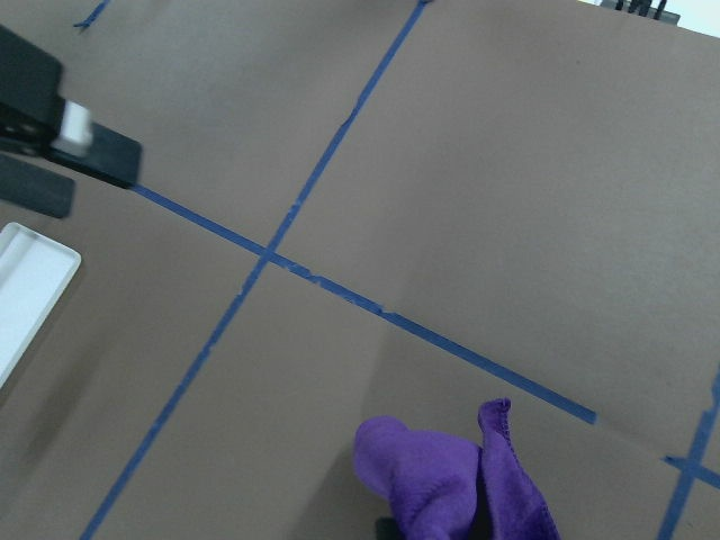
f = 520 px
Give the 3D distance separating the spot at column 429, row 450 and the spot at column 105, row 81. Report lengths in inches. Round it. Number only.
23
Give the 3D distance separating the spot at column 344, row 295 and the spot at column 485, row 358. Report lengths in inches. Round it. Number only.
5
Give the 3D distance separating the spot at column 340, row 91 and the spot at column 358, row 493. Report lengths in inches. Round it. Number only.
16
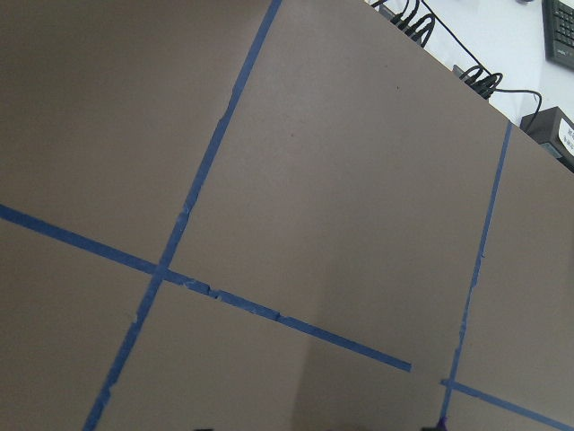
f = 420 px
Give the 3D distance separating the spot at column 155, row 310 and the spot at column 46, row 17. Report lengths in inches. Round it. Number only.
10
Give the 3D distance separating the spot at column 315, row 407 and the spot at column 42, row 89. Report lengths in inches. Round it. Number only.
16
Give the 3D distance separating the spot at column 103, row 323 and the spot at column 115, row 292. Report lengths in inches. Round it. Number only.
1
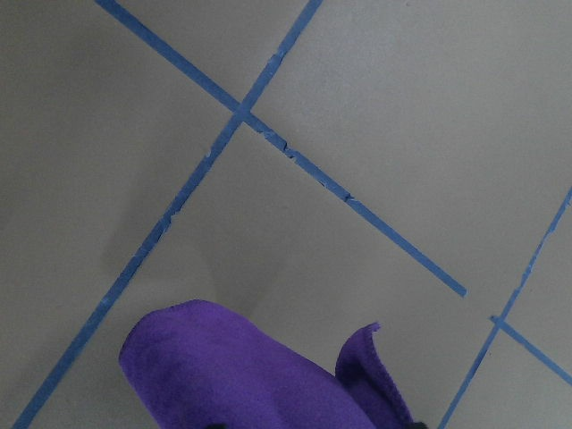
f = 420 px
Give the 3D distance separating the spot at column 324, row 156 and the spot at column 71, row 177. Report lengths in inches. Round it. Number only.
8
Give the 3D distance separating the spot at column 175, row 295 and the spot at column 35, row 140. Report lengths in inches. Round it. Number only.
6
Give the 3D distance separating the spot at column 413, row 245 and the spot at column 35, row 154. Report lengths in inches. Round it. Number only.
14
